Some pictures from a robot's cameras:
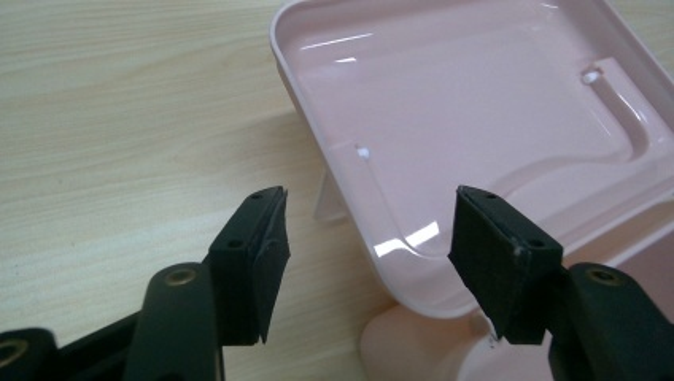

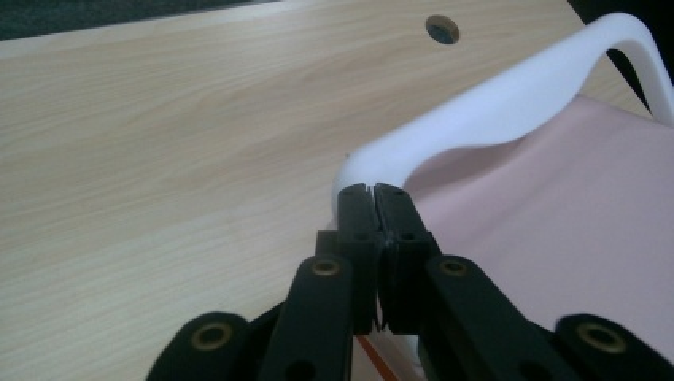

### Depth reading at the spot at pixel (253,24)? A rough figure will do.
0.38 meters

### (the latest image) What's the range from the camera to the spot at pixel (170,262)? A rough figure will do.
0.29 meters

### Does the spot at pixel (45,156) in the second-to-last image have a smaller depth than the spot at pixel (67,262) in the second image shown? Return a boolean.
true

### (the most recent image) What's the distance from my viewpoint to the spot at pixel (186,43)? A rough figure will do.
0.36 meters

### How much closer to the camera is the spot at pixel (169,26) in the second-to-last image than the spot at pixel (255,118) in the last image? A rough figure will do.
0.09 meters

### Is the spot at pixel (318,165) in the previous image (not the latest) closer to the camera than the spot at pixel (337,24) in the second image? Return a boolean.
true

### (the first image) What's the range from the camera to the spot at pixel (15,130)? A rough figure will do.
0.21 meters

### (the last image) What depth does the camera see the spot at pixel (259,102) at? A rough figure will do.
0.35 meters

